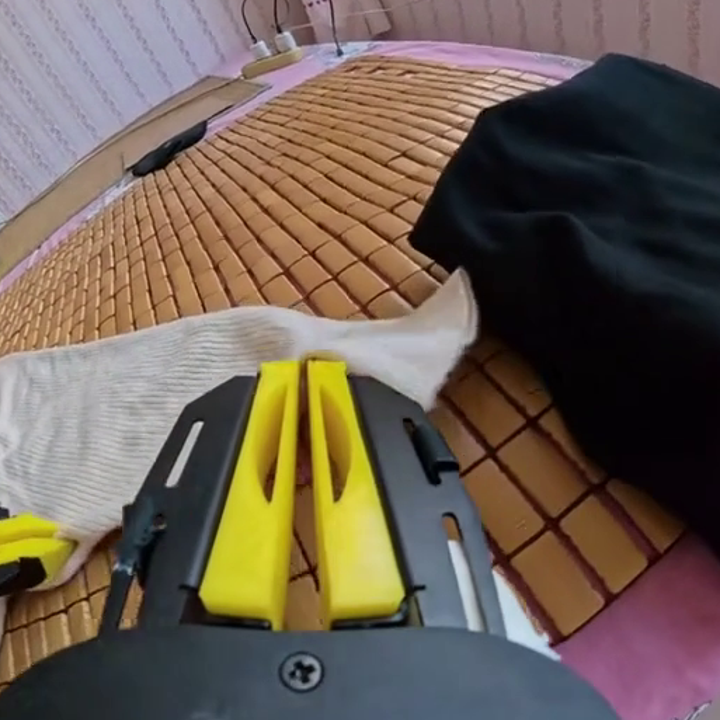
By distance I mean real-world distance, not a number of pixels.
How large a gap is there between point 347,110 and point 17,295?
2.130ft

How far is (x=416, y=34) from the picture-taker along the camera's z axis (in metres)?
1.089

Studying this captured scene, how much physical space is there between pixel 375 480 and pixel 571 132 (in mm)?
223

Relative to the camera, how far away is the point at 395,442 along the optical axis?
0.088 meters

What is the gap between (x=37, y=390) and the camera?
320mm

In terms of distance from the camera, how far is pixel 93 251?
0.492 metres

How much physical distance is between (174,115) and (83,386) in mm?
1028

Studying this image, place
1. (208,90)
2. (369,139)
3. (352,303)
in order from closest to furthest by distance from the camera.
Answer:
(352,303) → (369,139) → (208,90)

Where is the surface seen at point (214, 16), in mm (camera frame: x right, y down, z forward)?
(-533, -1393, 1154)

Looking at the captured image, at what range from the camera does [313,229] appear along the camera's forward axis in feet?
1.059

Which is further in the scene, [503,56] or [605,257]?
[503,56]

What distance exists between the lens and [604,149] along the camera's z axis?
0.186 m

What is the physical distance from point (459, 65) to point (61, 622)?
777 mm

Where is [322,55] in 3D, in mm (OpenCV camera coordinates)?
(-70, -749, 801)

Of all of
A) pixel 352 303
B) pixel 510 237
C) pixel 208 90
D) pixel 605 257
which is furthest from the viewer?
pixel 208 90

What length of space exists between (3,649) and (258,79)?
46.39 inches

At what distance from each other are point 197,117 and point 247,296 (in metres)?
0.810

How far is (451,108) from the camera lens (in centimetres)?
40.1

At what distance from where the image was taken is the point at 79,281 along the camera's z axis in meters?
0.445

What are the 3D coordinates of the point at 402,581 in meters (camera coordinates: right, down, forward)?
(0.008, 0.038, 0.062)

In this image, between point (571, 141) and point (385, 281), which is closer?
point (571, 141)

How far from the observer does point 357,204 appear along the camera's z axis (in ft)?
1.070

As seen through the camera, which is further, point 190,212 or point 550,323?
point 190,212
